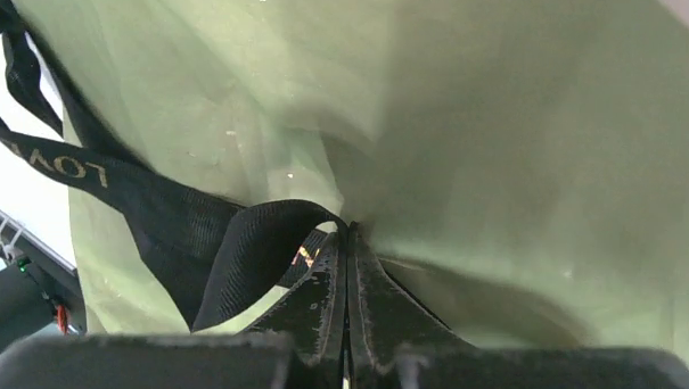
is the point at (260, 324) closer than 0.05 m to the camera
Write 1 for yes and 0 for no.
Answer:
0
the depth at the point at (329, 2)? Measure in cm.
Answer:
11.6 cm
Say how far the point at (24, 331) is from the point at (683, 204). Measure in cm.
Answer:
47.5 cm
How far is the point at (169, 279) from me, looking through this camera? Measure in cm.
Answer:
17.8 cm
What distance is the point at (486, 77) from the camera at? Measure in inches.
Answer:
4.2 in
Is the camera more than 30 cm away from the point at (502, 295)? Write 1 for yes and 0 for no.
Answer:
0
